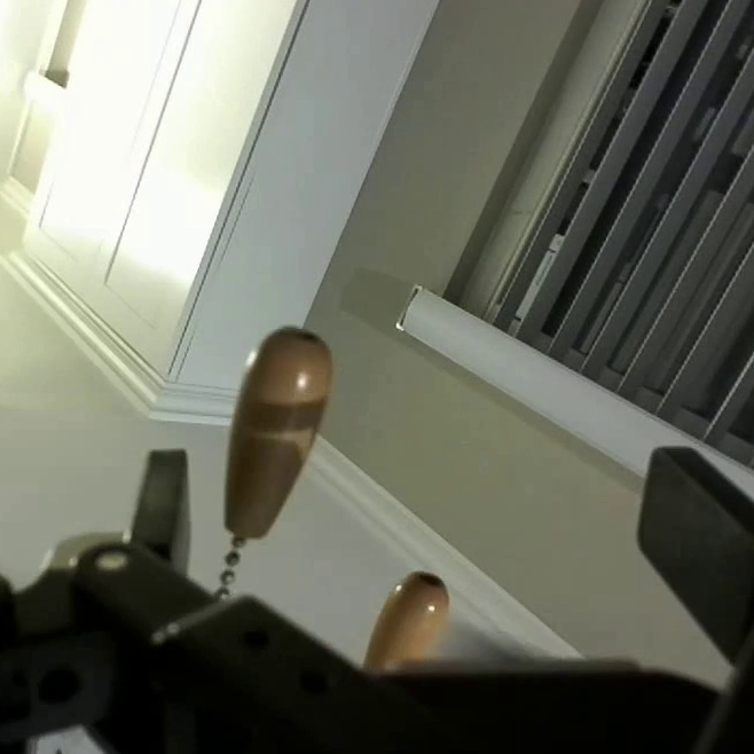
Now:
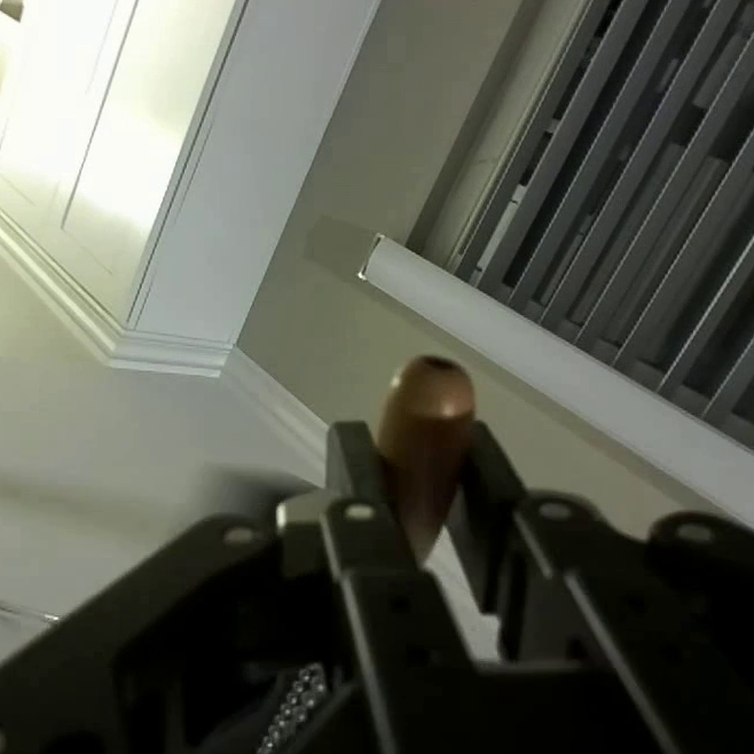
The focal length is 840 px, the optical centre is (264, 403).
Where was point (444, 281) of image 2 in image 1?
[482, 331]
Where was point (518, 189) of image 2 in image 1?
[556, 239]
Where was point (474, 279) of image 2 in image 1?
[513, 328]
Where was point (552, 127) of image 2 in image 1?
[589, 177]
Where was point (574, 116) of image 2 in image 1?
[611, 165]
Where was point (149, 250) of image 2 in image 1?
[190, 304]
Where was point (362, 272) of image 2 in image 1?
[400, 322]
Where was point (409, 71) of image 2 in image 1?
[443, 126]
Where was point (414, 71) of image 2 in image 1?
[448, 126]
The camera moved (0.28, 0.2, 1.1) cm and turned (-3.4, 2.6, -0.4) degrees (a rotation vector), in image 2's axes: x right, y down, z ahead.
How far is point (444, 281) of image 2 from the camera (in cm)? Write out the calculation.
Same point in image 1: (482, 331)
Lens distortion: small
With the camera's turn undone = (482, 331) rotated by (3.4, -2.6, 0.4) degrees = (444, 283)
Shift in y = 283 − 281 = 2 px, too small to triangulate
Estimated depth ≈ 161.9 cm
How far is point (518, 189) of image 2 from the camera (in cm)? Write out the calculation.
Same point in image 1: (556, 239)
Lens distortion: small
With the camera's turn undone = (556, 239) rotated by (3.4, -2.6, 0.4) degrees = (519, 191)
Shift in y = 191 − 189 = 2 px, too small to triangulate
Estimated depth ≈ 158.1 cm
